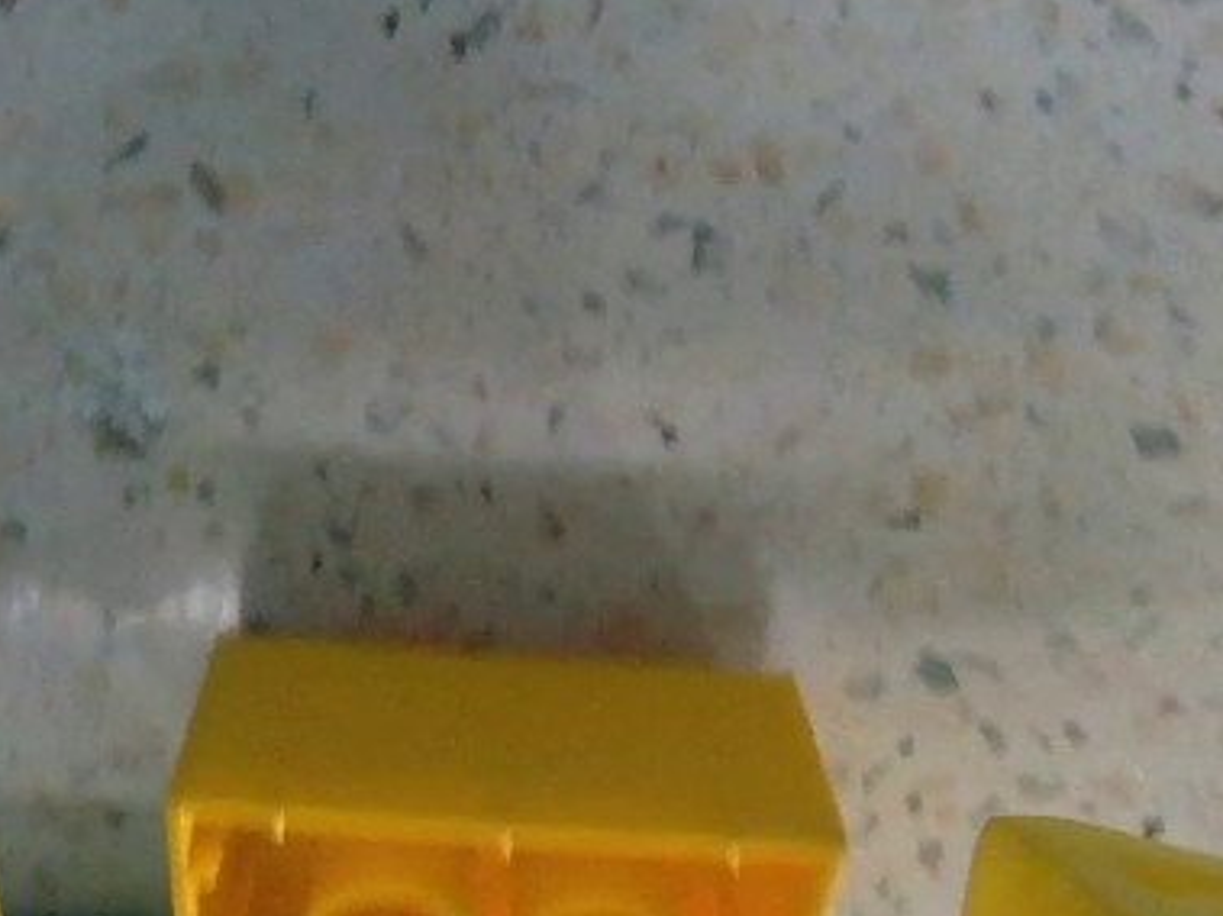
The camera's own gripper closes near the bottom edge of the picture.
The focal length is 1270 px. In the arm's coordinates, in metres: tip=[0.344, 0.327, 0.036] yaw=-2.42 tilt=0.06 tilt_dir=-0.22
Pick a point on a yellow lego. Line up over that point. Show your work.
Yellow lego: pixel (530, 885)
Going straight down, the gripper lands at: (478, 885)
Error right in the picture ≈ 0.004 m
Error up in the picture ≈ 0.000 m
Picture right, in the arm's axes = (cos(yaw), sin(yaw)) = (cos(-2.42), sin(-2.42)) = (-0.751, -0.661)
Picture up, in the arm's axes = (-sin(yaw), cos(yaw)) = (0.661, -0.751)
Move = error right * picture right + error up * picture up = 0.004 * (-0.751, -0.661) + 0.000 * (0.661, -0.751) = (-0.003, -0.003) m
New position = tip + move = (0.344, 0.327) + (-0.003, -0.003) = (0.341, 0.324) m
Length of the move = sqrt((-0.003)^2 + (-0.003)^2) = 0.004 m
Already lined up (within 0.02 m)? 0.004 < 0.02, so yes
